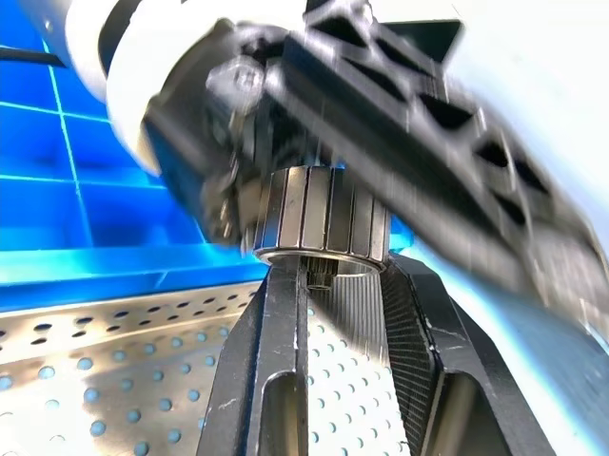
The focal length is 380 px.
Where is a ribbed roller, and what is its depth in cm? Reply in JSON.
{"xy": [316, 216], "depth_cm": 8.4}
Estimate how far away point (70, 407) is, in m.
0.20
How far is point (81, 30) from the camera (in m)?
0.10
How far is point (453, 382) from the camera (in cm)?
6.0
